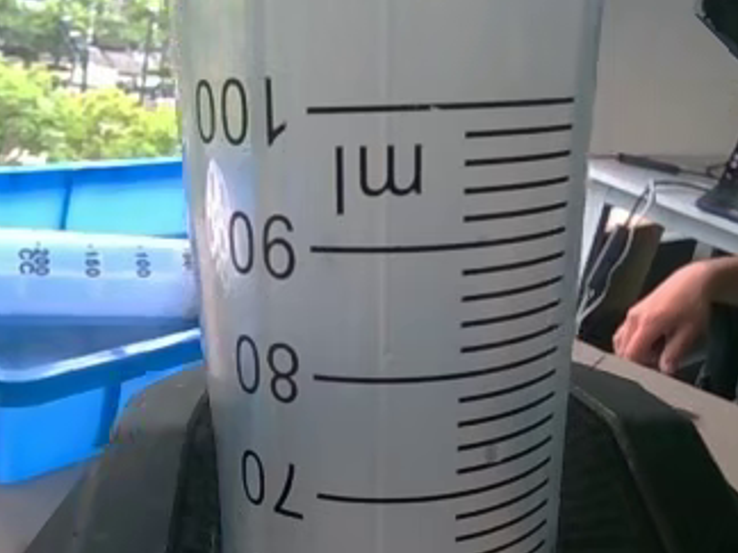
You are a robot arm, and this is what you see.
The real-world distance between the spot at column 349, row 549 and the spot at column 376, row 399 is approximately 13 millimetres.
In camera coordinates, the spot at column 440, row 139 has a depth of 64 millimetres.
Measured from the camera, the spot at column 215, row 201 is 71 millimetres away.
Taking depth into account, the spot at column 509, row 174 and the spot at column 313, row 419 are 23 millimetres apart.
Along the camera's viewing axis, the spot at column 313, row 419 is 69 millimetres out.
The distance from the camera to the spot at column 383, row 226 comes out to 65 millimetres.
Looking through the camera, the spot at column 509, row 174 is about 66 millimetres away.
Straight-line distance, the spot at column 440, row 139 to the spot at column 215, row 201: 19 millimetres.
